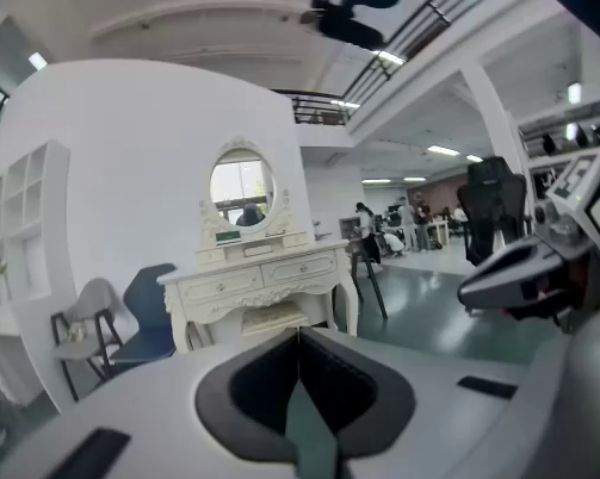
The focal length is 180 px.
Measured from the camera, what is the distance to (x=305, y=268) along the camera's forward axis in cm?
88.5

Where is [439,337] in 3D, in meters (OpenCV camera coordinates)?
(0.948, 0.661, 0.950)

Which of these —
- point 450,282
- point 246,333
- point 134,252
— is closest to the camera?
point 246,333

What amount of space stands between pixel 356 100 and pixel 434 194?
4.061m

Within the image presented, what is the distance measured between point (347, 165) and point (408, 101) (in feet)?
7.923

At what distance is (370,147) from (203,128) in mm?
3253

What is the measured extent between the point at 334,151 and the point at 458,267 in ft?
9.853

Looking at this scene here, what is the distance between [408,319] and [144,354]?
1776 millimetres

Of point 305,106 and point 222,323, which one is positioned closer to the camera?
point 222,323

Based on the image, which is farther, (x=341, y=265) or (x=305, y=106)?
(x=305, y=106)

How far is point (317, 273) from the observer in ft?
2.948

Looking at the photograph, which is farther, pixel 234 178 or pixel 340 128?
pixel 340 128

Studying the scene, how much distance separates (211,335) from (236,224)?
824 millimetres

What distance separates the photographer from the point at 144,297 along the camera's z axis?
922mm

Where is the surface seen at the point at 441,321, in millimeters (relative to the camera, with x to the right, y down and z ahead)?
(1110, 632, 1123)

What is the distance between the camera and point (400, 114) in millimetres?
2202

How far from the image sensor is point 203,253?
0.988 metres

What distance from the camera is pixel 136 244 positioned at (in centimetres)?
95.2

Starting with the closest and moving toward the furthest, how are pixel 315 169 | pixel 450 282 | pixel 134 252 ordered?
pixel 134 252
pixel 450 282
pixel 315 169

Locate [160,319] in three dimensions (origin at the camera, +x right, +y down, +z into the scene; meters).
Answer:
(-0.907, 0.524, 0.931)

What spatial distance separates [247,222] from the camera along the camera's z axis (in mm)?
1197

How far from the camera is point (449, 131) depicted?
114.09 inches

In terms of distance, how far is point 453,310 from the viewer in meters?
1.212
